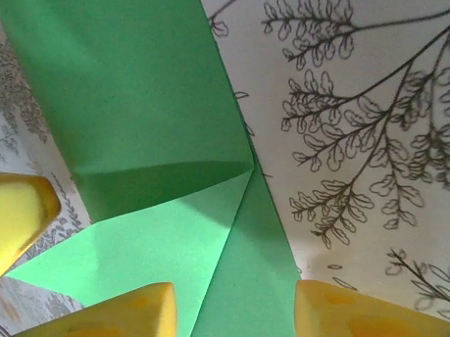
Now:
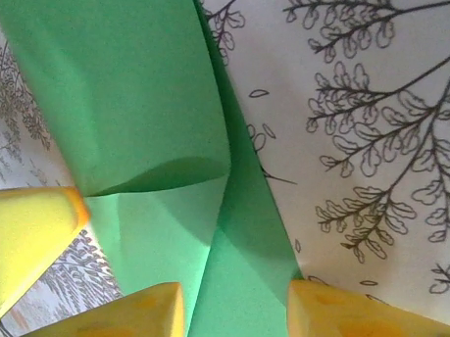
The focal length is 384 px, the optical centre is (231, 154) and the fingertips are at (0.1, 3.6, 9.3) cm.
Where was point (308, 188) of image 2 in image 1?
[282, 181]
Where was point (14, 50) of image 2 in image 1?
[14, 48]
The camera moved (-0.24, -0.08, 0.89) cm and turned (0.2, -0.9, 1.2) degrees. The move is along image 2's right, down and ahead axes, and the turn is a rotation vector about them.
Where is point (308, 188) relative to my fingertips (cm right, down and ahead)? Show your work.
Same point in image 1: (282, 181)
Lens distortion: small
With the camera's turn undone = (282, 181) rotated by (-0.2, 0.9, -1.2) degrees = (289, 181)
Shift in x = 289 - 308 = -19 px
Pixels from centre = 289 - 231 = 58 px
Depth = (focal length * move right - pixels from centre * move ahead) / shift = (384 * (-0.24) - 58 * 0.89) / (-19) = (-92.16 - 51.62) / (-19) = -143.78 / (-19) = 7.6 cm
Right of the camera = (x - centre x) * depth / focal length = (308 - 231) * 7.6 / 384 = 1.5 cm
Down from the camera = (y - centre y) * depth / focal length = (188 - 154) * 7.6 / 384 = 0.7 cm
From the fingertips = (right, down, depth) - fingertips = (1.5, 0.7, 7.6) - (0.1, 3.6, 9.3) = (1.4, -2.9, -1.7) cm
Would closing now pinch that exact spot? no
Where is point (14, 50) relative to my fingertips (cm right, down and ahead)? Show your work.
Same point in image 1: (14, 48)
Lens distortion: small
With the camera's turn undone = (14, 48) rotated by (-0.2, 0.9, -1.2) degrees = (20, 55)
Shift in x = 20 - 14 = 6 px, too small to triangulate
Depth ≈ 14.6 cm
Right of the camera ≈ -8.4 cm
Down from the camera ≈ -4.0 cm
From the fingertips = (right, down, depth) - fingertips = (-8.4, -4.0, 14.6) - (0.1, 3.6, 9.3) = (-8.5, -7.6, 5.3) cm
Would closing now pinch that exact spot? no
